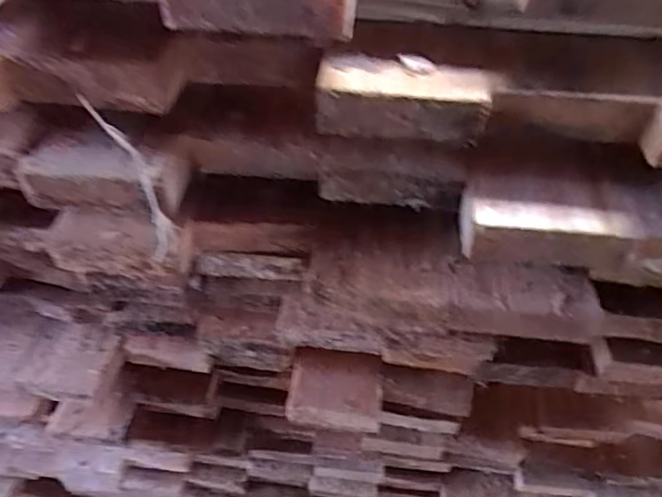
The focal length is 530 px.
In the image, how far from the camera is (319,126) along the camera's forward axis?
0.20 metres

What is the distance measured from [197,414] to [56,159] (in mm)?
281

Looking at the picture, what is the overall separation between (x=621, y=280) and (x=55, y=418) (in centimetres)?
41.4

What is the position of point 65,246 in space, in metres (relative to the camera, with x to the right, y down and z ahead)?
(-0.121, -0.001, 0.243)

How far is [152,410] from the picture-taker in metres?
0.45

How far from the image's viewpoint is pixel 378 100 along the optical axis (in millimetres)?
192

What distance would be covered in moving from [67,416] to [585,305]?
15.49 inches

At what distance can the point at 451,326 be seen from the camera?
23.5 centimetres

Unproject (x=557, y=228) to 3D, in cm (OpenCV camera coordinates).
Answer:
(8.6, -0.7, 20.3)

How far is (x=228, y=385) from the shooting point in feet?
1.42

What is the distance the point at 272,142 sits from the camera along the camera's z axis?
0.23 m

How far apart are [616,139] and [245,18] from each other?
0.487 feet

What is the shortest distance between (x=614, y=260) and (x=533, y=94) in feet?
0.24

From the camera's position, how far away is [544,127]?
20.9cm

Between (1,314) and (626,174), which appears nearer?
(626,174)

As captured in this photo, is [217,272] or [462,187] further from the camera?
[217,272]

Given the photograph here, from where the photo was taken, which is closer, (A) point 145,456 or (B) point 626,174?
(B) point 626,174

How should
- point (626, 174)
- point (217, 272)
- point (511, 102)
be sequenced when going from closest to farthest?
point (511, 102) < point (626, 174) < point (217, 272)

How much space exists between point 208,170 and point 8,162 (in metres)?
0.08

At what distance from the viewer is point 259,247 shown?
26.4 cm

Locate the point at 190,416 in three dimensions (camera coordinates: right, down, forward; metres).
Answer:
(-0.118, 0.141, 0.451)

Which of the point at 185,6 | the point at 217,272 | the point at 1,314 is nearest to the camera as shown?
the point at 185,6

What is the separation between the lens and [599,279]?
10.12 inches
